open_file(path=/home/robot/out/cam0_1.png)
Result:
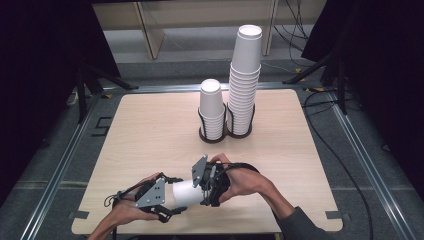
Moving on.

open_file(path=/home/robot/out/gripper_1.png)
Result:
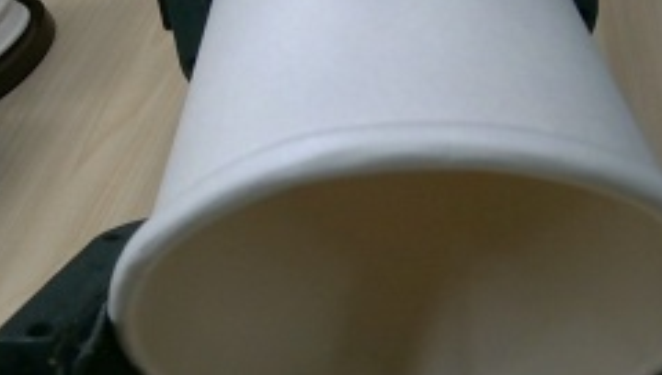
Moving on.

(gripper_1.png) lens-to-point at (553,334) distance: 0.082m
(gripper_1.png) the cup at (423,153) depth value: 0.053m
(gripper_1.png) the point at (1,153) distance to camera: 0.296m
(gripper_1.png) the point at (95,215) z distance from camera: 0.247m
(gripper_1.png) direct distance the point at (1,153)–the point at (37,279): 0.094m
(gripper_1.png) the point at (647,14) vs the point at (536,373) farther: The point at (647,14)
